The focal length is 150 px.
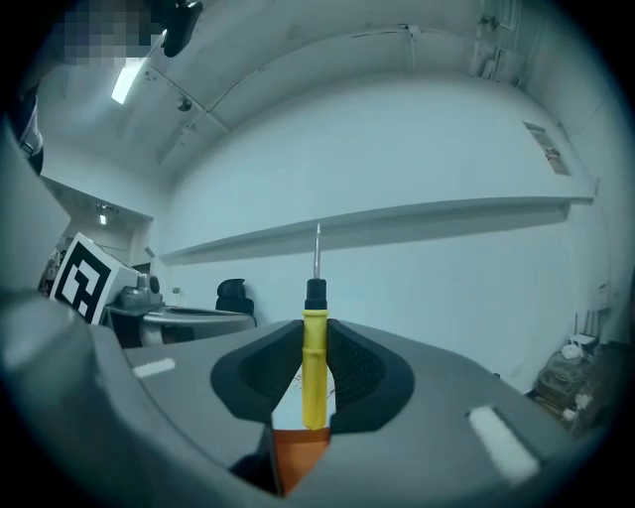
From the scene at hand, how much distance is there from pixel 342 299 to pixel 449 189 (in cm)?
83.0

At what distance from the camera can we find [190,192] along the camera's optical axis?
5.108 ft

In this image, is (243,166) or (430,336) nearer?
(430,336)

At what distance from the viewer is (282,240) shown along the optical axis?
1.05 m

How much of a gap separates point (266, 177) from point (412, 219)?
1039 millimetres

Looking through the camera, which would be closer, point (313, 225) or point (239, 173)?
point (313, 225)

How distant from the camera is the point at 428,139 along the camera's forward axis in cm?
65.4

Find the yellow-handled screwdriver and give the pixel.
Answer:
(315, 357)

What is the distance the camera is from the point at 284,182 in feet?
3.14

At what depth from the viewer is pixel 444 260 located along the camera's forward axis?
2.205 feet

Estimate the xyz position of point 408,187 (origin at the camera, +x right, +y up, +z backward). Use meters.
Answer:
(0.462, 0.328, -0.666)

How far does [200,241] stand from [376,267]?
4.945ft

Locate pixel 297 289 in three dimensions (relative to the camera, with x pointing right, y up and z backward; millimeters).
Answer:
(-135, -246, -944)

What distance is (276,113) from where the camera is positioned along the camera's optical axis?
1.20 m

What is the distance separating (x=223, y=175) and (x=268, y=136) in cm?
59.1

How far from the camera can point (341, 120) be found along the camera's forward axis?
89.2cm

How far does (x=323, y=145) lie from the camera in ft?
2.96
